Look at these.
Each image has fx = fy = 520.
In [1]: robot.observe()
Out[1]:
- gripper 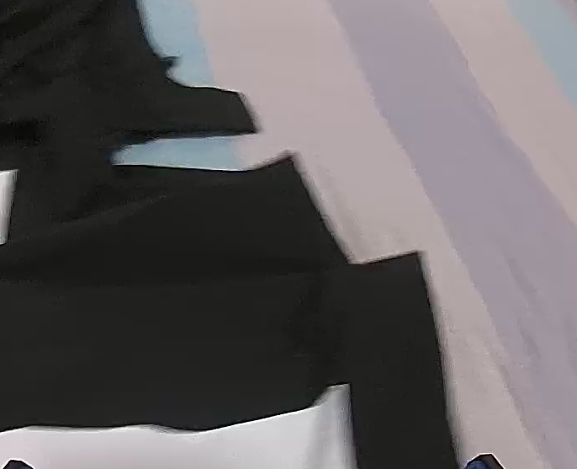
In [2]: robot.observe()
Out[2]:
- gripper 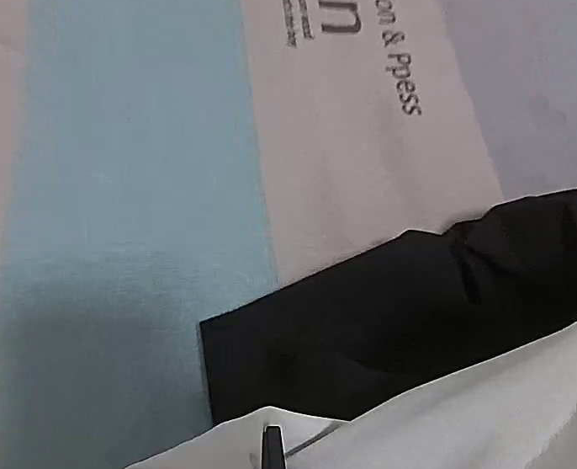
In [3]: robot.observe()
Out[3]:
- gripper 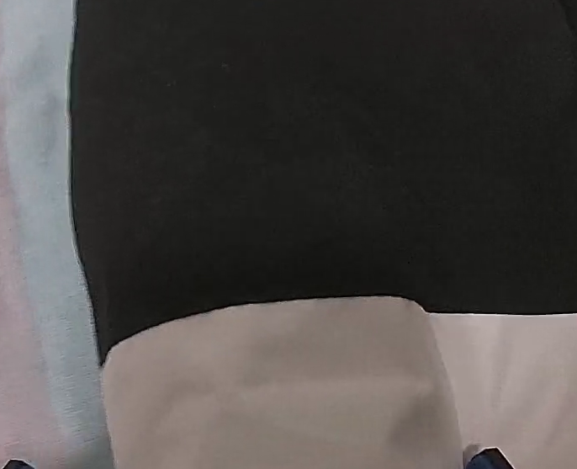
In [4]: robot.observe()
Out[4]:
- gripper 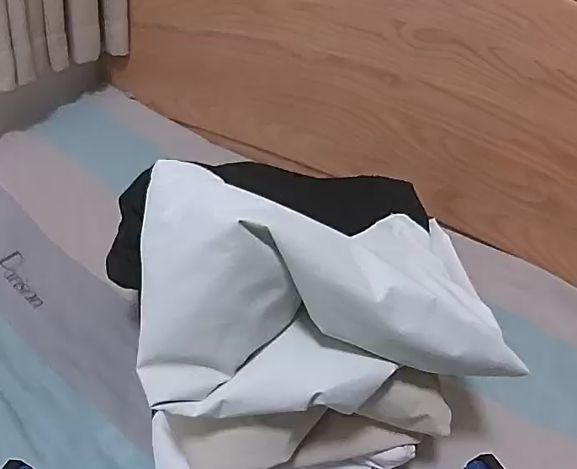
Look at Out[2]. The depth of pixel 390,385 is 212 millimeters.
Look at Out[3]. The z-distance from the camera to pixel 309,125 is 145 millimeters.
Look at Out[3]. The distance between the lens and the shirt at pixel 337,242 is 132 millimeters.
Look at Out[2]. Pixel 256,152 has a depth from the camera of 283 millimeters.
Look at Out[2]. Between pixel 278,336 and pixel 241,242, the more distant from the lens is pixel 241,242.
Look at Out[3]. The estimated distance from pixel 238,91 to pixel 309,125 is 24 millimeters.
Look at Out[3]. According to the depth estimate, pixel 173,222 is 133 millimeters from the camera.
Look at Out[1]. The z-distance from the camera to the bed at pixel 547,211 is 435 millimeters.
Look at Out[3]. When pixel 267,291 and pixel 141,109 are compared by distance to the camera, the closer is pixel 267,291.
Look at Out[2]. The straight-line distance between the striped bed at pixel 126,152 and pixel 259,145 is 72 millimeters.
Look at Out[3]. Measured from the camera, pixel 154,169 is 140 millimeters away.
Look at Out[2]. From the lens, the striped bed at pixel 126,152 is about 274 millimeters away.
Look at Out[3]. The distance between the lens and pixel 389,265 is 132 millimeters.
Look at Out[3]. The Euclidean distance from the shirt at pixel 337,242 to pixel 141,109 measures 71 millimeters.
